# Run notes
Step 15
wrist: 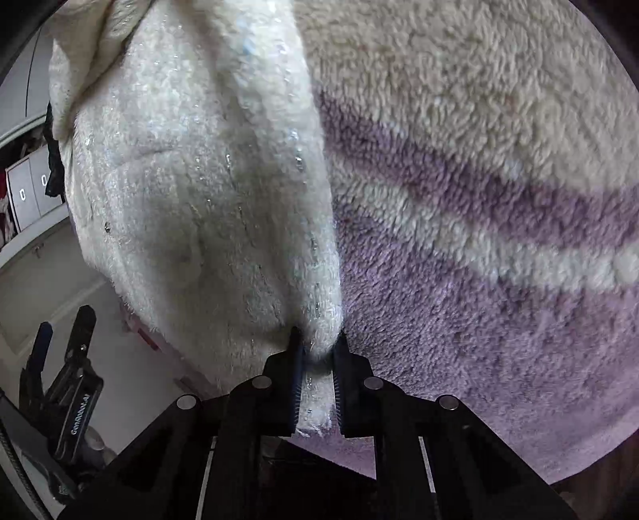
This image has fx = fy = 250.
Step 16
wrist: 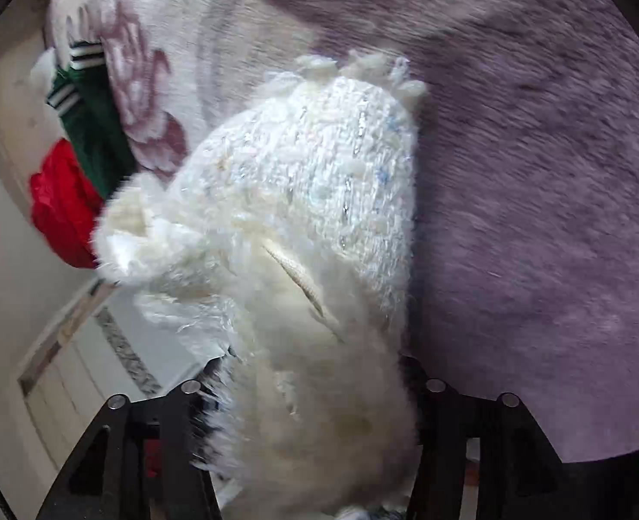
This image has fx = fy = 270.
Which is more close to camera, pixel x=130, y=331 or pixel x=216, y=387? Pixel x=216, y=387.
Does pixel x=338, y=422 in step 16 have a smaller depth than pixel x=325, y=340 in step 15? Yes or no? Yes.
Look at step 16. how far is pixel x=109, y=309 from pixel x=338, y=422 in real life Approx. 215.7 centimeters.
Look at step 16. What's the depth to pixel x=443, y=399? Approx. 7.1 centimeters.
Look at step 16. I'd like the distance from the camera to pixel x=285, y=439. Approx. 6.2 centimeters.
